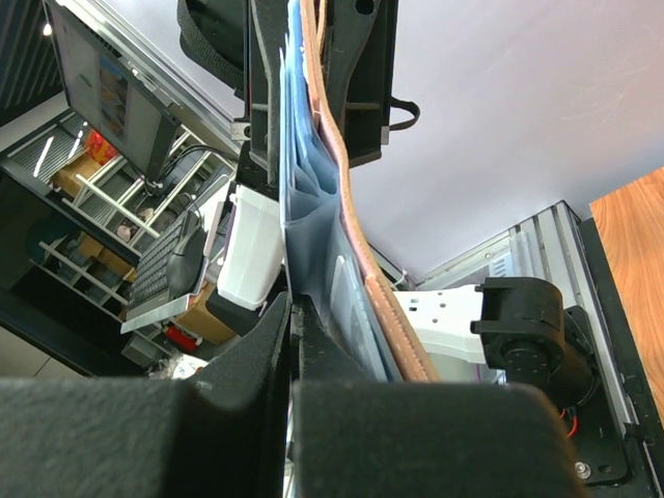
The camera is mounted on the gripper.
Point to the grey-blue slot layers.
=> [308, 222]
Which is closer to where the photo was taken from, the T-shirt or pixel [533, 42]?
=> I can't spot any T-shirt.
